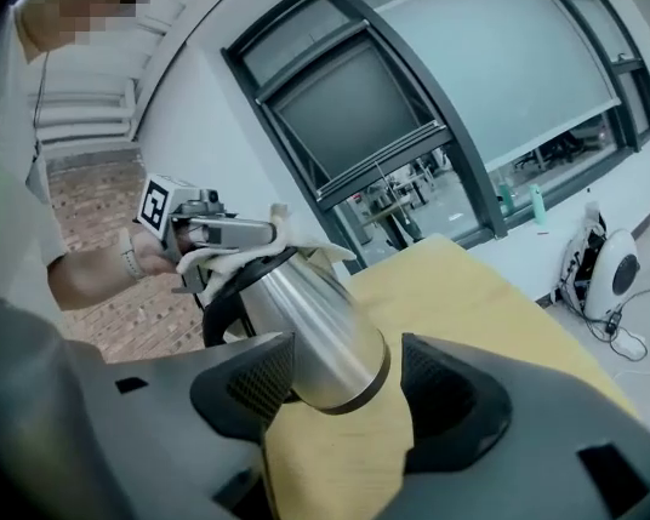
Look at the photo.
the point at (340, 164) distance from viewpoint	1193 mm
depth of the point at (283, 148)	1023 mm
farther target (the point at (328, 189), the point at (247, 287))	The point at (328, 189)
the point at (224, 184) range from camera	960 mm
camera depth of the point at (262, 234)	201 mm
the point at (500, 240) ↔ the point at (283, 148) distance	1397 mm
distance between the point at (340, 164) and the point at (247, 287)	1247 mm
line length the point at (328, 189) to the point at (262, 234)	928 mm
